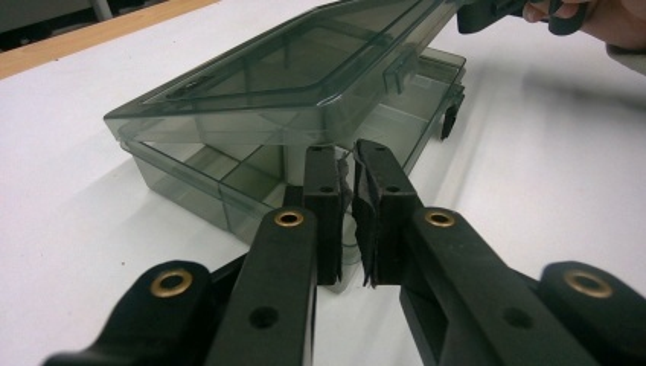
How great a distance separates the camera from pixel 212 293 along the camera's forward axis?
0.062 metres

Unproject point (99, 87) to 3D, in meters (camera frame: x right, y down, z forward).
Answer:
(-0.177, -0.076, 0.260)

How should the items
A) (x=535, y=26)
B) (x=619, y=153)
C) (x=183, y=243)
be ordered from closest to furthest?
1. (x=183, y=243)
2. (x=619, y=153)
3. (x=535, y=26)

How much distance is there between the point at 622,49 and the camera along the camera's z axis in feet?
0.904

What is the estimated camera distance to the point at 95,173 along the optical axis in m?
0.196

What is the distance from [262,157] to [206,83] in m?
0.055

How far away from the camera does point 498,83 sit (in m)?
0.311

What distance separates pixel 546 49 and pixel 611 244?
29.1 centimetres

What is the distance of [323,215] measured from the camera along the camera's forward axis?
78mm

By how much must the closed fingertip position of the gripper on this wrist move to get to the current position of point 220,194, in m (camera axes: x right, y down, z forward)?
(-0.049, 0.009, 0.035)

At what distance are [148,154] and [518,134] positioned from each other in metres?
0.252

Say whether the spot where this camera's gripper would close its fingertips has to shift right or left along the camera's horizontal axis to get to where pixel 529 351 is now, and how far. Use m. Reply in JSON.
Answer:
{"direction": "right", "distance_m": 0.023}

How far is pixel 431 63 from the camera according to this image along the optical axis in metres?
0.240

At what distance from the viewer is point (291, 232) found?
7.0 cm

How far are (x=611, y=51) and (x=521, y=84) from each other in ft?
0.227

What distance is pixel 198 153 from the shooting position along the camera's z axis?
208 millimetres

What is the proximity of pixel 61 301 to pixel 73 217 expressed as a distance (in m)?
0.049

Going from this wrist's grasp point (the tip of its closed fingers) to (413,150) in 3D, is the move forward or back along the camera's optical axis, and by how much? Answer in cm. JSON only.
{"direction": "forward", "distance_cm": 5.5}

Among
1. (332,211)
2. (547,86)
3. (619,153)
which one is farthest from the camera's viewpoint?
(547,86)

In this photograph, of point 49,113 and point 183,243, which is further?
point 49,113

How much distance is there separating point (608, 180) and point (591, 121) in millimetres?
80

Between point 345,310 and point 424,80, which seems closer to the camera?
point 345,310

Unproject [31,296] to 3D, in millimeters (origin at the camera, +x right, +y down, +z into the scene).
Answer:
(-127, 49, 142)

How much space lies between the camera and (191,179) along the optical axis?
147 mm

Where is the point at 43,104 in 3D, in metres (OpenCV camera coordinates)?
(-0.204, -0.057, 0.239)

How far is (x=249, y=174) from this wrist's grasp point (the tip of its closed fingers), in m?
0.080

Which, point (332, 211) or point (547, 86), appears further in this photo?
point (547, 86)
